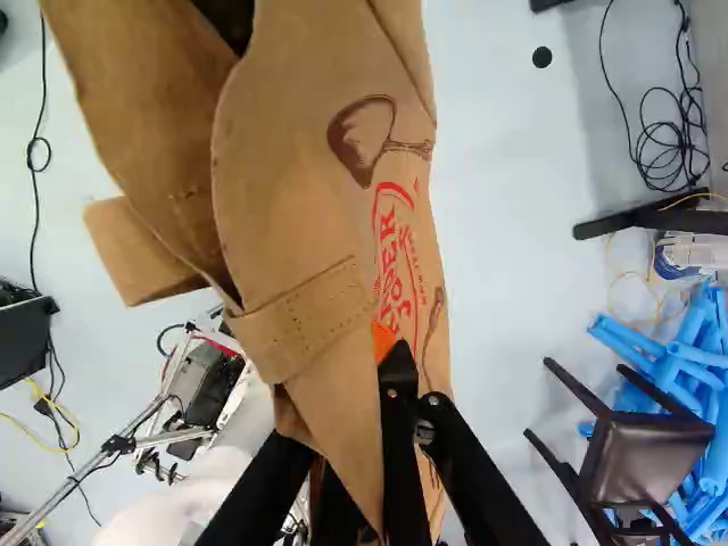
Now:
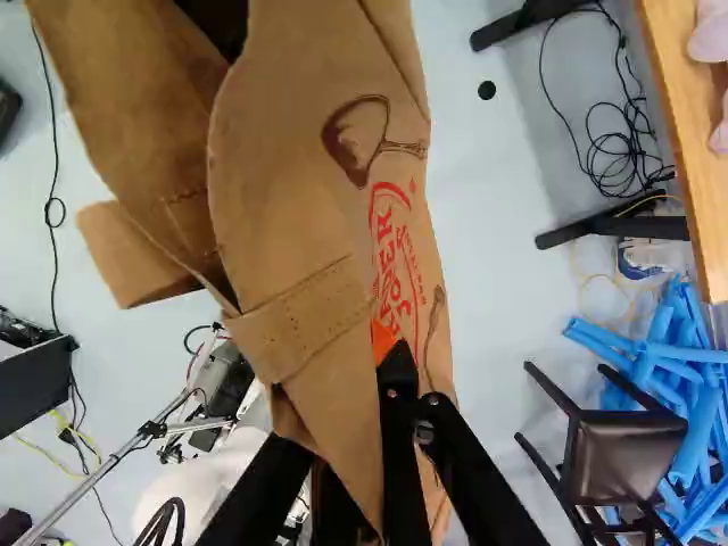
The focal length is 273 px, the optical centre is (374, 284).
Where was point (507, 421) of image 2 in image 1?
[517, 417]
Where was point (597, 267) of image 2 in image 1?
[631, 264]
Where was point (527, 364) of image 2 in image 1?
[547, 360]
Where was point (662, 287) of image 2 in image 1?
[691, 289]
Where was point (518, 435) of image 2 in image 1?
[527, 431]
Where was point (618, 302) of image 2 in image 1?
[646, 301]
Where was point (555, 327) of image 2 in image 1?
[581, 323]
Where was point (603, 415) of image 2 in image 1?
[632, 417]
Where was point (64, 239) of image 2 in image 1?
[48, 187]
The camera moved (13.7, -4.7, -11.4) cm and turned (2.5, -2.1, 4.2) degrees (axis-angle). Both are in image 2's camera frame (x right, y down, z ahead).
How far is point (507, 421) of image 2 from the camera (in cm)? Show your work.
Same point in image 1: (517, 417)
Lens distortion: small
With the camera's turn undone = (517, 417) rotated by (-2.5, 2.1, -4.2) degrees = (544, 423)
Parallax in x = 544 - 507 = 37 px
Pixels from centre = 544 - 374 = 170 px
Depth = (focal length * move right - pixels from centre * move ahead) / parallax = (273 * 13.7 - 170 * (-11.4)) / 37 = (3740.1 - (-1938)) / 37 = 5678.1 / 37 = 153.5 cm
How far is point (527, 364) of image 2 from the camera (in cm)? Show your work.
Same point in image 1: (547, 360)
Lens distortion: small
With the camera's turn undone = (547, 360) rotated by (-2.5, 2.1, -4.2) degrees = (569, 361)
Parallax in x = 569 - 527 = 42 px
Pixels from centre = 569 - 374 = 195 px
Depth = (focal length * move right - pixels from centre * move ahead) / parallax = (273 * 13.7 - 195 * (-11.4)) / 42 = (3740.1 - (-2223)) / 42 = 5963.1 / 42 = 142.0 cm
